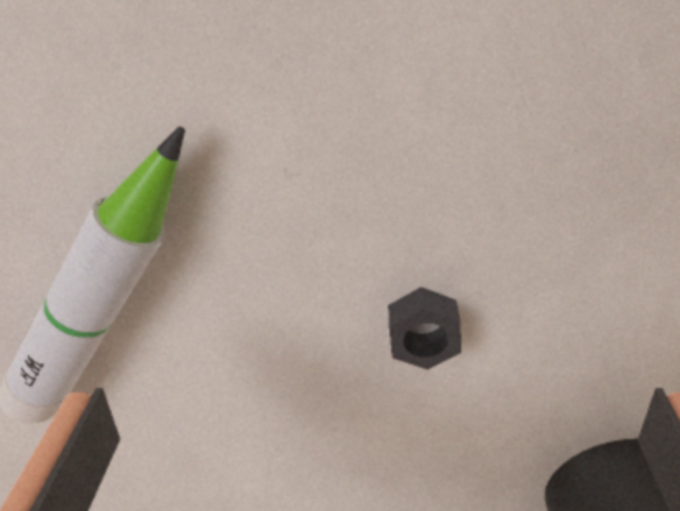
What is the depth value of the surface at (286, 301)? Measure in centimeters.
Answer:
Roughly 14.2 centimeters
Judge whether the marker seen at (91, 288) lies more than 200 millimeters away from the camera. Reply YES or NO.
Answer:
NO
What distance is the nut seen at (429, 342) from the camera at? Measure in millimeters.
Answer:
Roughly 142 millimeters
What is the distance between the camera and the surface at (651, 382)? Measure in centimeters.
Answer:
Roughly 15.2 centimeters
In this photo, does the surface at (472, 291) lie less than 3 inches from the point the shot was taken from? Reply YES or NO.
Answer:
NO
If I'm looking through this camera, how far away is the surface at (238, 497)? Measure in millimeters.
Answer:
Roughly 184 millimeters
